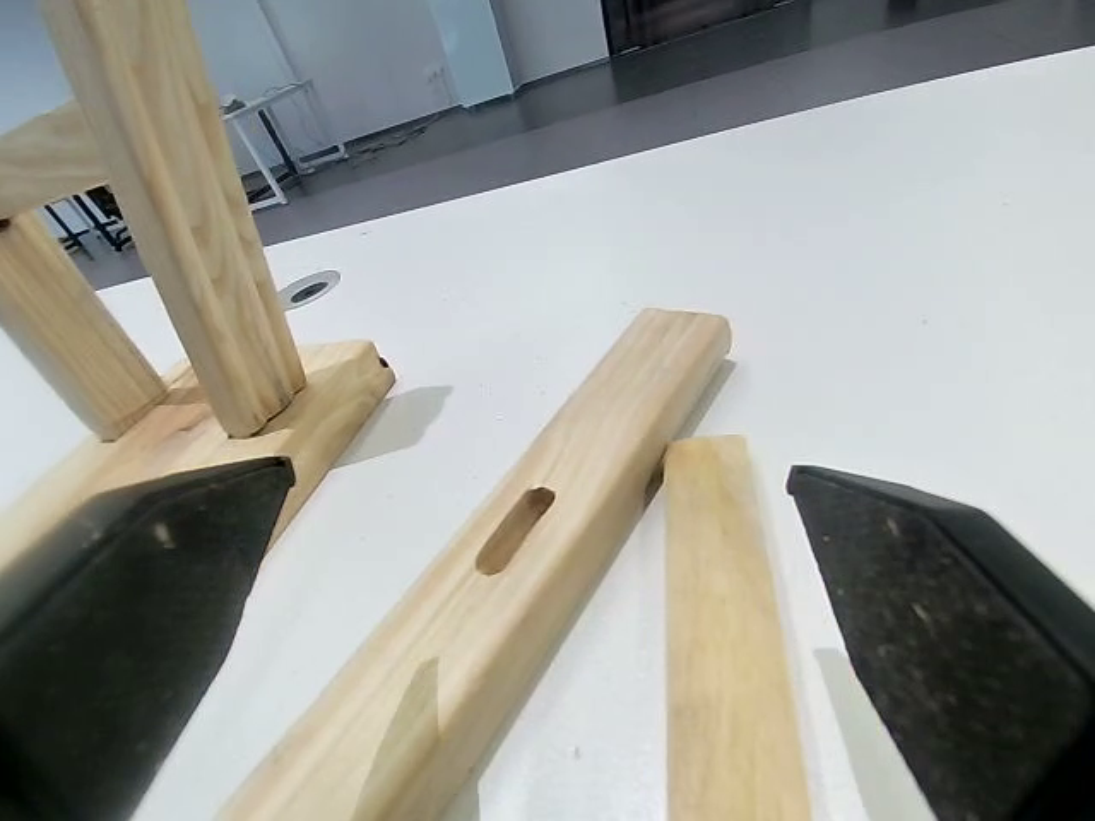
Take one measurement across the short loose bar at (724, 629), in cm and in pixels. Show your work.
Physical size ≈ 2.5 cm
Opposite edges: (667, 632), (781, 627)
Size in pixels = √((781 − 667)² + (632 − 627)²) = 114 px
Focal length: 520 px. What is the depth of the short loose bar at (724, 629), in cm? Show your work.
Depth = focal length × physical size / size in pixels = 520 × 2.5 / 114 = 11.4 cm
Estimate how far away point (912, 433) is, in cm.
15.2
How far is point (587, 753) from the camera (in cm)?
12.0
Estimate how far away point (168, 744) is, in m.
0.066
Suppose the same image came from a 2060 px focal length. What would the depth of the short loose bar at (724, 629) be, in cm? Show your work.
Depth = focal length × physical size / size in pixels = 2060 × 2.5 / 114 = 45.2 cm
